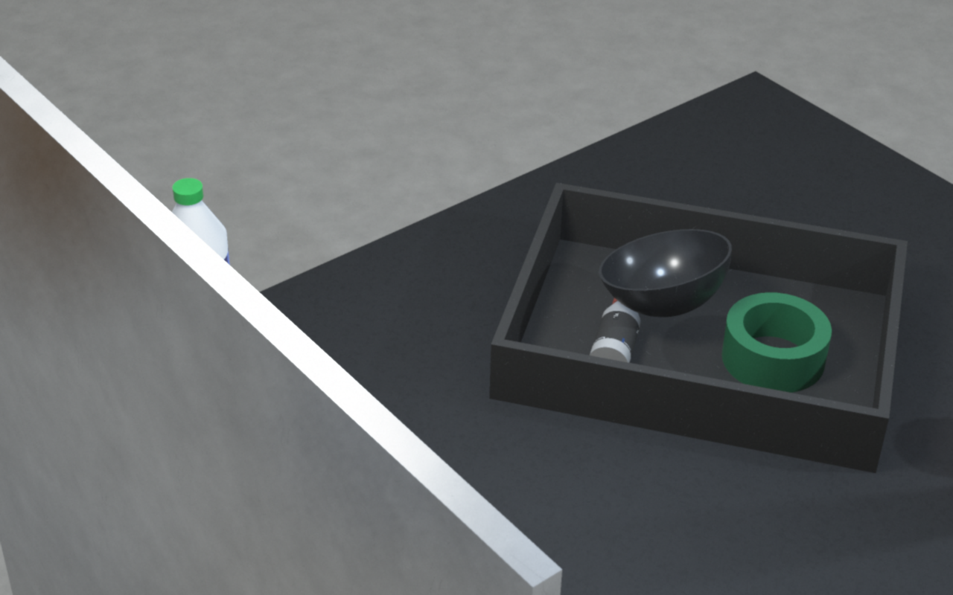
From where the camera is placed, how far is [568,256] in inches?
75.49

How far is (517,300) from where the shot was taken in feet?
5.701

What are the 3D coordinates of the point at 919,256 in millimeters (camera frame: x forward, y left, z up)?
(1935, -520, 48)

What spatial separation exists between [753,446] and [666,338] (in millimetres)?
185

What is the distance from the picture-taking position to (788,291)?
1.874 meters

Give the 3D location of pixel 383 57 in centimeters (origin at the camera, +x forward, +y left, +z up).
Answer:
(396.7, 22.4, 57.7)

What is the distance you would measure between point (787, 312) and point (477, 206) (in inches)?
16.37

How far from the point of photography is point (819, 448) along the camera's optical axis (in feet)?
5.423

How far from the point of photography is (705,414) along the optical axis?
5.461 ft

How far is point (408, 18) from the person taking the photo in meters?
4.116

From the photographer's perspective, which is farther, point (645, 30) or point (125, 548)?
point (645, 30)

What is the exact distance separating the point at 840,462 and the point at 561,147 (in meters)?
2.089

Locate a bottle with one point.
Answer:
(616, 333)

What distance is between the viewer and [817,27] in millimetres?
4120

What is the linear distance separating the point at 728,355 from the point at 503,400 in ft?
0.807

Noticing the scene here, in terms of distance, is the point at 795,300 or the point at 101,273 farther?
the point at 795,300

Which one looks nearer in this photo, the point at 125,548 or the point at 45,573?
the point at 125,548

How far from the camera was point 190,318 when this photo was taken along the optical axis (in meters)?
1.095

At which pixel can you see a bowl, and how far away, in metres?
(667,268), 1.829 metres
